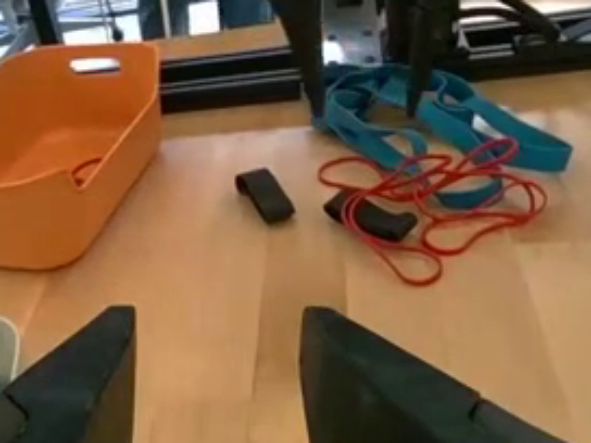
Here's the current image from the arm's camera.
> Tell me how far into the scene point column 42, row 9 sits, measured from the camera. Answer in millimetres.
2051
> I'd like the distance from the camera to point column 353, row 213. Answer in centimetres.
44.5
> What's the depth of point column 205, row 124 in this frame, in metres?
0.573
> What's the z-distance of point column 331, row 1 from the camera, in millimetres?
691
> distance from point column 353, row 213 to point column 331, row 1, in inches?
12.7
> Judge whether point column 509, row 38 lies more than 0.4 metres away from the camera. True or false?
true
